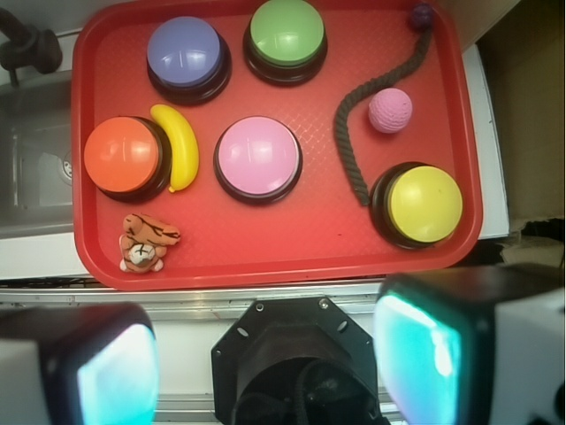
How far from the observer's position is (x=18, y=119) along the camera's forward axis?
326 millimetres

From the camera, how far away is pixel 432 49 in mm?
323

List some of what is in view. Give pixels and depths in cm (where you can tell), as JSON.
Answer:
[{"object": "red tray", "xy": [292, 231], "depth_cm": 30.7}, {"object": "pink button", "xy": [258, 158], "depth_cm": 27.7}, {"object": "dark green rope", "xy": [343, 134]}, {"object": "pink ball", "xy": [391, 109], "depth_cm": 29.0}]

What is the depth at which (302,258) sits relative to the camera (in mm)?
306

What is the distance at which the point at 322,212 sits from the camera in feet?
1.017

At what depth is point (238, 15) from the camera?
32.0 centimetres

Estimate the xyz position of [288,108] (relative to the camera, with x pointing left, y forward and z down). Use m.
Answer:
(-0.022, 0.314, -0.117)

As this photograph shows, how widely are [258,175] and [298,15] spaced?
169mm

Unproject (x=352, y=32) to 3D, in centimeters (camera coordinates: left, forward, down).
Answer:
(-9.6, 32.4, -21.2)

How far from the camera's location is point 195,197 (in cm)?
30.6

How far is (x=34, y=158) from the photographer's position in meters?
0.323

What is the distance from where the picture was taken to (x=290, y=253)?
0.306 metres

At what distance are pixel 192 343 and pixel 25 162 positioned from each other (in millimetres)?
288

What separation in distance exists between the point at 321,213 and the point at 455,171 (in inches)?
6.23

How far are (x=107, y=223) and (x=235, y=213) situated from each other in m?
0.140
